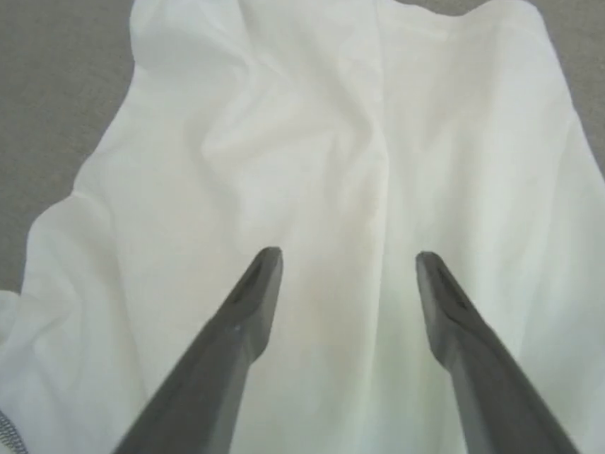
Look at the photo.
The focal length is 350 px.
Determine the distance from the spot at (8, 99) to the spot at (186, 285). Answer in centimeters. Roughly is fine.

16

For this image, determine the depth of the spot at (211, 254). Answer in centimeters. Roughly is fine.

15

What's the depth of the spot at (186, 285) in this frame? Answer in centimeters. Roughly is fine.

15

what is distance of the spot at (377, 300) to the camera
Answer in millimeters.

140

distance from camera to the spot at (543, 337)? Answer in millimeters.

132

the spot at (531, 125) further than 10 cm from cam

yes

